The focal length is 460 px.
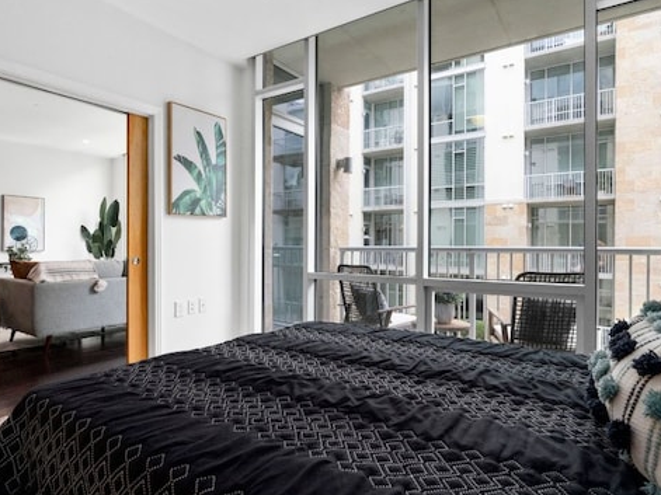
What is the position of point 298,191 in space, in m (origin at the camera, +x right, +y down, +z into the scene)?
(-0.29, -0.49, 4.02)

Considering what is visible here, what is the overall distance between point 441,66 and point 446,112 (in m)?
0.35

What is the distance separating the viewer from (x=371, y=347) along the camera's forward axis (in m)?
1.80

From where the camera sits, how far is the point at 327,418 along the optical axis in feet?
3.54

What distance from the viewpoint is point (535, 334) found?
117 inches

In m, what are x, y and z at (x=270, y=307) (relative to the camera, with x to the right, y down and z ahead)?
(-0.56, 0.56, 4.21)

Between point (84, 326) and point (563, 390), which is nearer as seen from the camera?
point (563, 390)

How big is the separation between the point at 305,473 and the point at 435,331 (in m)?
2.70

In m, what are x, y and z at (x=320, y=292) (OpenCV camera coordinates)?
(-0.09, 0.38, 3.90)

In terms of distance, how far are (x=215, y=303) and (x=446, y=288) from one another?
198cm

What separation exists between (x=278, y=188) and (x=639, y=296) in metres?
2.88

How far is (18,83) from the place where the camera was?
2726 mm

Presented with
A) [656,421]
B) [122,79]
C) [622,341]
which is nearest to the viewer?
[656,421]

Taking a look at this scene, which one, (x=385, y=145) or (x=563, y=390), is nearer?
(x=563, y=390)

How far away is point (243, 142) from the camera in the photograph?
13.8 ft

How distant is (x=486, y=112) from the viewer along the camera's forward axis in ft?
10.3

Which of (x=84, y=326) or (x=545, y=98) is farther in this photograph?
(x=84, y=326)

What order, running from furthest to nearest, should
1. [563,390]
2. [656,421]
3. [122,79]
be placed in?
[122,79], [563,390], [656,421]

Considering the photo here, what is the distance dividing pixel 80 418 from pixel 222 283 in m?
3.01

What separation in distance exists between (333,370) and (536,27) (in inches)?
107

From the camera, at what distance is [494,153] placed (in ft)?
10.2

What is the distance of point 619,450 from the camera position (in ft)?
2.98

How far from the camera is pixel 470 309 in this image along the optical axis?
3.39 metres
